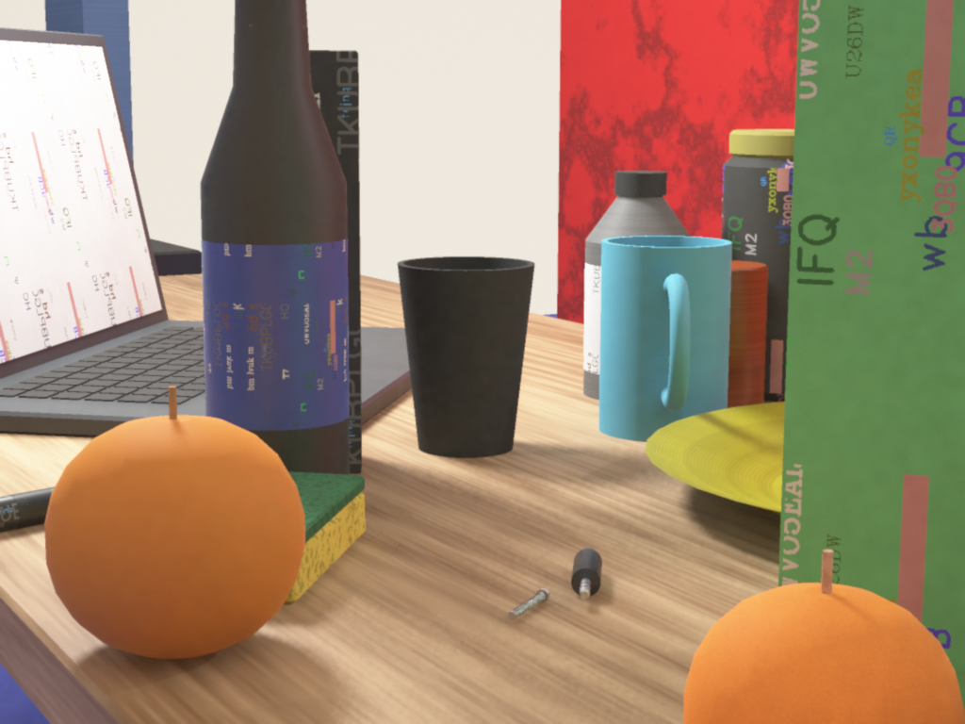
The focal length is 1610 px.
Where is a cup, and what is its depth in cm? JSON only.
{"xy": [466, 350], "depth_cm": 76.8}
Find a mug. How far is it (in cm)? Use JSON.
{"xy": [662, 332], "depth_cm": 80.9}
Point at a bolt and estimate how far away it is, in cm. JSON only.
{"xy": [530, 603], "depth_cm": 55.1}
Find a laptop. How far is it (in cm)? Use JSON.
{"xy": [96, 260], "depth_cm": 106.8}
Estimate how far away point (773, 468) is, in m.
0.738
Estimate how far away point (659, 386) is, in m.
0.813
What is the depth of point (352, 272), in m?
0.733
